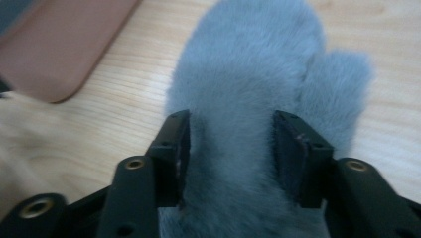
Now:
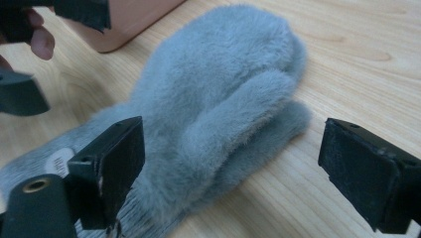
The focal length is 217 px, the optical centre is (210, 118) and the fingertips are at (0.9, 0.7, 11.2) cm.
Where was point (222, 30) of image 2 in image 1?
[250, 26]
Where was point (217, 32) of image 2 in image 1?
[247, 30]
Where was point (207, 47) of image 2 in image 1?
[248, 52]
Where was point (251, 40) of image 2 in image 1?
[288, 28]
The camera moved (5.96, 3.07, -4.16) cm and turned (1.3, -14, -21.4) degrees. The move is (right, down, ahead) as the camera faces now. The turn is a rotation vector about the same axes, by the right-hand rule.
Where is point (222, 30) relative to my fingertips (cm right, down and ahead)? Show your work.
In image 1: (250, 26)
Lens distortion: small
Corrected for the turn = (250, 26) rotated by (-1.3, 14, 21.4) degrees = (341, 56)
Parallax in x = 341 - 222 = 119 px
Pixels from centre = 341 - 210 = 131 px
Depth = (focal length × move right - pixels from centre × move ahead) / parallax = (217 × 5.96 - 131 × (-4.16)) / 119 = (1293.32 - (-544.96)) / 119 = 1838.28 / 119 = 15.4 cm
Right of the camera = (x - centre x) × depth / focal length = (222 - 210) × 15.4 / 217 = 0.9 cm
Down from the camera = (y - centre y) × depth / focal length = (30 - 118) × 15.4 / 217 = -6.2 cm
From the fingertips = (right, down, depth) - fingertips = (0.9, -6.2, 15.4) - (0.9, 0.7, 11.2) = (0.0, -6.9, 4.2) cm
Between the fingers? no
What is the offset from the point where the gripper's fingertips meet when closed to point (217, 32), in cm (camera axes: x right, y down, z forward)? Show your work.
In image 1: (247, 30)
Lens distortion: small
Corrected for the turn = (247, 30) rotated by (-1.3, 14, 21.4) degrees = (336, 59)
Parallax in x = 336 - 217 = 119 px
Pixels from centre = 336 - 210 = 126 px
Depth = (focal length × move right - pixels from centre × move ahead) / parallax = (217 × 5.96 - 126 × (-4.16)) / 119 = (1293.32 - (-524.16)) / 119 = 1817.48 / 119 = 15.3 cm
Right of the camera = (x - centre x) × depth / focal length = (217 - 210) × 15.3 / 217 = 0.5 cm
Down from the camera = (y - centre y) × depth / focal length = (32 - 118) × 15.3 / 217 = -6.1 cm
From the fingertips = (right, down, depth) - fingertips = (0.5, -6.1, 15.3) - (0.9, 0.7, 11.2) = (-0.4, -6.8, 4.1) cm
Between the fingers? no
